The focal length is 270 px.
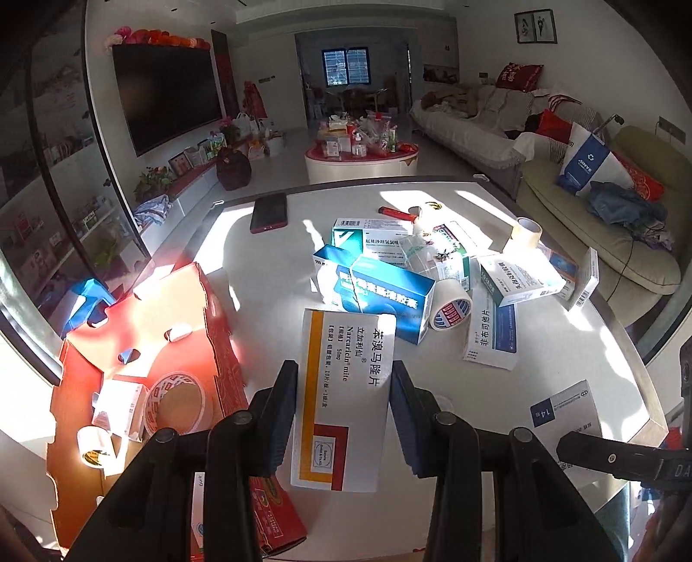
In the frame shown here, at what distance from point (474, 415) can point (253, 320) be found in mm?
280

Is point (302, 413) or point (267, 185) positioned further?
point (267, 185)

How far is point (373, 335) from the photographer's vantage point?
0.112 meters

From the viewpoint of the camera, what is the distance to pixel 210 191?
223.4cm

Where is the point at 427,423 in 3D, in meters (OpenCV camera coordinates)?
(0.028, 0.040, 0.075)

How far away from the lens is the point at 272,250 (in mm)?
435

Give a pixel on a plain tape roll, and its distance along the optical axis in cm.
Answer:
(526, 231), 32.4 cm

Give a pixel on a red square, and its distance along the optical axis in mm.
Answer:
[339,448], 100 mm

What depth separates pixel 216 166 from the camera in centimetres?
220.9

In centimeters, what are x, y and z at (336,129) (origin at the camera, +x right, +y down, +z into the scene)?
(-3.1, -101.8, 137.9)

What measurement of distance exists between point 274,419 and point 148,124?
245.6 centimetres

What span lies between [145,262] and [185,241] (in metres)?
0.342

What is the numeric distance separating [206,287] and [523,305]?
393 millimetres

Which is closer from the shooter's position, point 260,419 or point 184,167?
point 260,419

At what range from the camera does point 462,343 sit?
0.271m

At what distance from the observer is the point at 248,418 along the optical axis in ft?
0.255

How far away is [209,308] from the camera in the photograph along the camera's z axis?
0.772 feet

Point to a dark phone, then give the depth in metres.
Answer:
(269, 212), 0.523 metres

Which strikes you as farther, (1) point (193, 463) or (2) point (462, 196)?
(2) point (462, 196)

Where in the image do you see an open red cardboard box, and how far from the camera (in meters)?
(143, 329), 0.275 meters

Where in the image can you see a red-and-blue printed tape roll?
(452,307)

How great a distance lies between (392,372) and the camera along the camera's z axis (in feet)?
0.365

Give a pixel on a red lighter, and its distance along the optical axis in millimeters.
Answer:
[396, 213], 468 millimeters
